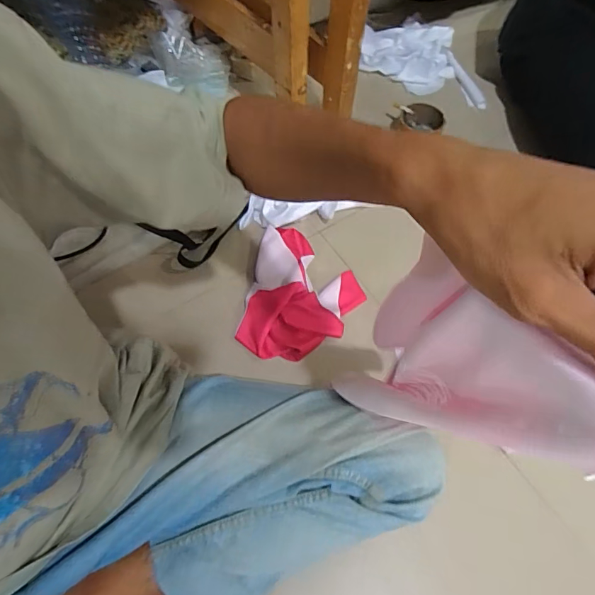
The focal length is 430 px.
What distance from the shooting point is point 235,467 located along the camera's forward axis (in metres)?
0.446

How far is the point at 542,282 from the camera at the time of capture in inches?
5.94

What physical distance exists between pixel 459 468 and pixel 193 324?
1.345 ft

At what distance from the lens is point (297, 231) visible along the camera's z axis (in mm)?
711

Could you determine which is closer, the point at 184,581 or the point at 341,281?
the point at 184,581

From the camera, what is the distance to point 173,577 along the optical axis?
0.437 m

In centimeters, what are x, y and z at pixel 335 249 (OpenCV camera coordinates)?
(6.2, -7.8, 70.7)

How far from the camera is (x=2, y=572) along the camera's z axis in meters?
0.366

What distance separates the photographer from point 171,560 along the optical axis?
1.434 ft

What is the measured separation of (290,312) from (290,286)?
38 millimetres

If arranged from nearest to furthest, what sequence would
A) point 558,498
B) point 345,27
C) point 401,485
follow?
point 401,485 < point 558,498 < point 345,27

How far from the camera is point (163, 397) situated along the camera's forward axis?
1.522 feet

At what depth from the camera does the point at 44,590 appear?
388 mm

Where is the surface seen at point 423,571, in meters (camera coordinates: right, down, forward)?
(0.146, 0.317, 0.498)

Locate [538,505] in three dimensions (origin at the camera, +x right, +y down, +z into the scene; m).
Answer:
(0.291, 0.251, 0.520)

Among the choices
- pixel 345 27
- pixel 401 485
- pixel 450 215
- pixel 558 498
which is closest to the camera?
pixel 450 215

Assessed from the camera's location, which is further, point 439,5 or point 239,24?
point 439,5

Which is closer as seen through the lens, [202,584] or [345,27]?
[202,584]

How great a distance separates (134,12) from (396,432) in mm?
861

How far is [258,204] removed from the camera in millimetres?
706

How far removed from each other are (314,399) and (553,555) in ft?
1.090

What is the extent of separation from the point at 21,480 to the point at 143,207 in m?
0.235

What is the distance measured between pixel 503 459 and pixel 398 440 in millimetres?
183
